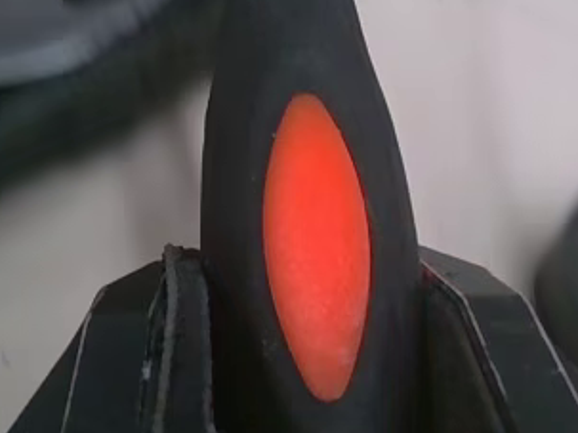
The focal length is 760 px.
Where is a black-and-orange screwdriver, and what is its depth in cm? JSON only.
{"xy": [308, 235], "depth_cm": 7.7}
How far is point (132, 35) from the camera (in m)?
0.170
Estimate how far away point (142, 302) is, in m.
0.077
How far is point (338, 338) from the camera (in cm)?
7.4
